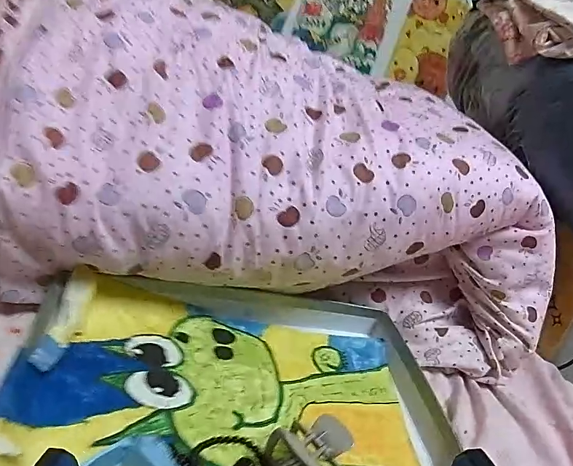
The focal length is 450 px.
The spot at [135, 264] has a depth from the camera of 360 millimetres.
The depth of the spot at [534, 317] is 476 millimetres.
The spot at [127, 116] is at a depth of 353 millimetres.
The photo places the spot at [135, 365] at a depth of 347 millimetres.
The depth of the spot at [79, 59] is 348 millimetres.
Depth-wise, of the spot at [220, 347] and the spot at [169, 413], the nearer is the spot at [169, 413].
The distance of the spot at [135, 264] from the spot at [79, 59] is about 194 millimetres.
